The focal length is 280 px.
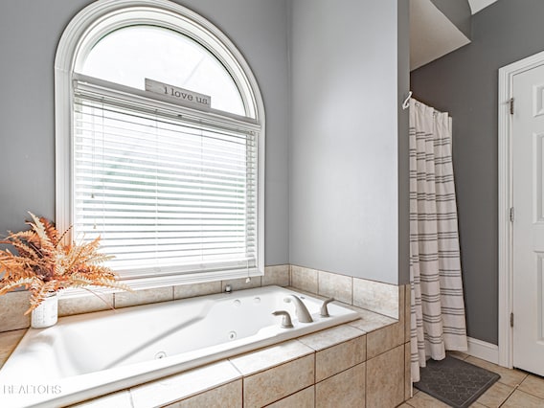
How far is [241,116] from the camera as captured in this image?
2087 millimetres

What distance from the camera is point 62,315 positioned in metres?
1.50

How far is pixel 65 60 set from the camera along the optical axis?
151cm

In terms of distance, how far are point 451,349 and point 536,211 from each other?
109 centimetres

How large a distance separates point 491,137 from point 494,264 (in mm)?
926

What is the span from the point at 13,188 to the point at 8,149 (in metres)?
0.18

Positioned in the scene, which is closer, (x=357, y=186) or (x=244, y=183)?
(x=357, y=186)

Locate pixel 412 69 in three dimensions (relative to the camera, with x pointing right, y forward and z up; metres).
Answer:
(1.30, 2.57, 1.25)

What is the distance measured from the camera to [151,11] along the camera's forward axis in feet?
5.76

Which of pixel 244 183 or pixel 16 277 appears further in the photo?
pixel 244 183

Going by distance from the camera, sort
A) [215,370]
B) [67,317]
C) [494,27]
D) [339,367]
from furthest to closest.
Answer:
1. [494,27]
2. [67,317]
3. [339,367]
4. [215,370]

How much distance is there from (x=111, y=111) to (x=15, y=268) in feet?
3.04

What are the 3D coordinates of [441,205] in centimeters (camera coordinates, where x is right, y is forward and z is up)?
(121, 198, -1)

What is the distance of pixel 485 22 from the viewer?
206 centimetres

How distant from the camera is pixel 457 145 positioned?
2.22 meters

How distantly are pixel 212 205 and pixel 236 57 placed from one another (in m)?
1.08

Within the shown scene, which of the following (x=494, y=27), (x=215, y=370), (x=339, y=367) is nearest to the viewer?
(x=215, y=370)

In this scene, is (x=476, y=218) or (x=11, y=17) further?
(x=476, y=218)

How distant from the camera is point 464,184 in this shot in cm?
216

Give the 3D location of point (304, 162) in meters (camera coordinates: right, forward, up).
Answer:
(0.25, 2.14, 0.32)

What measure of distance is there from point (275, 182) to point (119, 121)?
1107 mm

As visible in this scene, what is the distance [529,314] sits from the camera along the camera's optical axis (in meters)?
1.79

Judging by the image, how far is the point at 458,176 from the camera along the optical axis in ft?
7.23
